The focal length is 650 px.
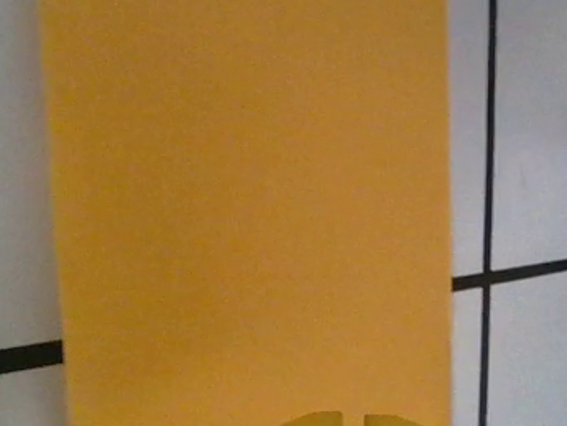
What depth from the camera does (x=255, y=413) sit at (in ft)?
0.430

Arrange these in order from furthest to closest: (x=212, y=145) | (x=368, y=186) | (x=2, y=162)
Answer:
(x=368, y=186), (x=212, y=145), (x=2, y=162)

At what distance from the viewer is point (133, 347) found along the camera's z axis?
11.5cm

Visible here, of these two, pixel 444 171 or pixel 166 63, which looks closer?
pixel 166 63

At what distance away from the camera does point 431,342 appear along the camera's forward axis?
0.527 ft

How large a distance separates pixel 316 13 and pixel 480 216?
0.072 m

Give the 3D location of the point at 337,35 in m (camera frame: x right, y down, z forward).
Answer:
(0.012, -0.038, 0.137)

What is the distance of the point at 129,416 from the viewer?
115 mm

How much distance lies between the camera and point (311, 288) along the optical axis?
0.137 m

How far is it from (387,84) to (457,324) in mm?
65

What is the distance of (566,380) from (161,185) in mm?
151

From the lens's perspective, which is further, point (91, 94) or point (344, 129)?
point (344, 129)

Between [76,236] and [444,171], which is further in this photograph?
[444,171]

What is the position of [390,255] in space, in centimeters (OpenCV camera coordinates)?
(2.5, 1.0, 15.0)

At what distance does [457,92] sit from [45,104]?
3.92 inches

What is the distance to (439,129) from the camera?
0.158 metres

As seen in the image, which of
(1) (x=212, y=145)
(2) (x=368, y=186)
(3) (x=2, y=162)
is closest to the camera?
(3) (x=2, y=162)

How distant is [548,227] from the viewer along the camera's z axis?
0.189m

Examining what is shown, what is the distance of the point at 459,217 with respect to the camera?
0.164 metres

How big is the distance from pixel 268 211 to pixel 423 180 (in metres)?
0.045

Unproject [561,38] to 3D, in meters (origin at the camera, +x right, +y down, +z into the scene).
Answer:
(0.083, -0.052, 0.187)

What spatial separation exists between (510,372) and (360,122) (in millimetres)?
91

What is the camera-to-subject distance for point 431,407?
6.38 inches
